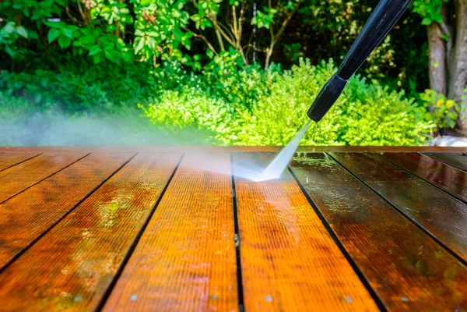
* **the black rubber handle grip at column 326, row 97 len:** 0.4 feet
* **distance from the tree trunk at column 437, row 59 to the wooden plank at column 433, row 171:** 6.2 feet
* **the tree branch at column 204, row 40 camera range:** 12.8 feet
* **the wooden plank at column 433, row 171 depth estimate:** 5.6 feet
